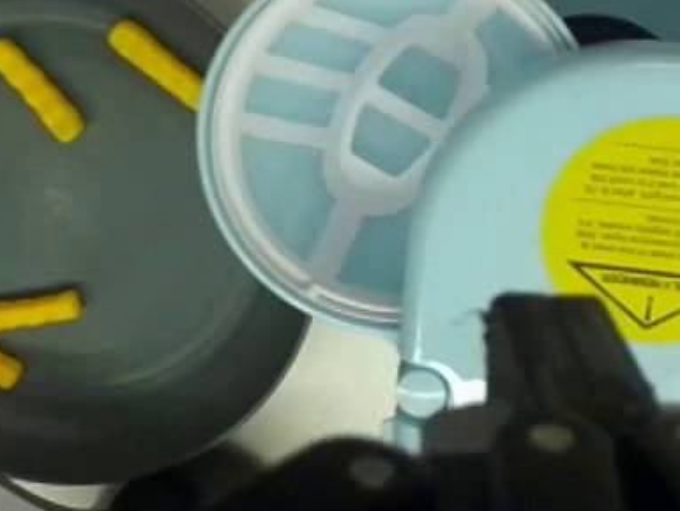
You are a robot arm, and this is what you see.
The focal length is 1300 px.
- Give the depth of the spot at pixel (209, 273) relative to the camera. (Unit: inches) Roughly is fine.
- That's 24 in.
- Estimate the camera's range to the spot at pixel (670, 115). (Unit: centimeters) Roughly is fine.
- Roughly 35 cm from the viewpoint.
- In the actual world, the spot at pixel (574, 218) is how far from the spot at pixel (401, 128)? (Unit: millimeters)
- About 77 mm apart.
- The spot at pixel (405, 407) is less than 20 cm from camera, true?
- No
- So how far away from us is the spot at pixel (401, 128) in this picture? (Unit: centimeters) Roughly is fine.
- Looks like 41 cm.
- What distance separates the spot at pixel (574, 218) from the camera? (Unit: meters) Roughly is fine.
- Close to 0.36 m.
